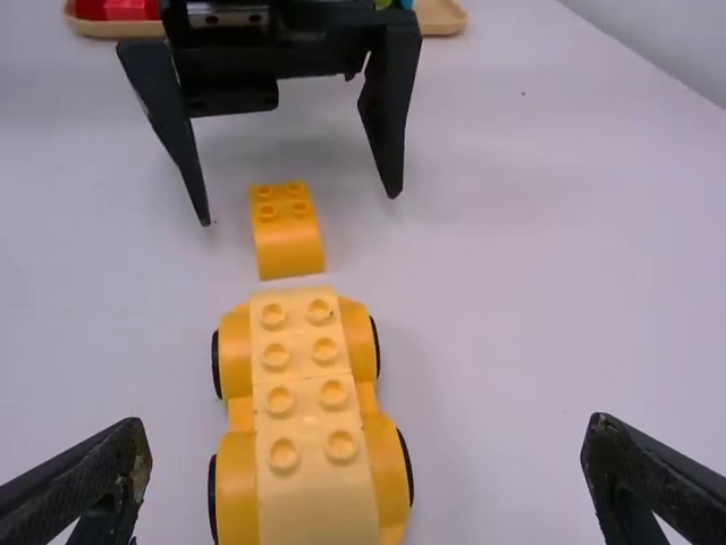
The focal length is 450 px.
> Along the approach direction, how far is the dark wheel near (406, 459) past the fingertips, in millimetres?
About 32mm.
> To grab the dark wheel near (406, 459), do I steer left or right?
Right.
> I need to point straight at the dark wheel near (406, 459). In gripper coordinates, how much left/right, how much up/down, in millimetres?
Right by 13mm / down by 41mm.
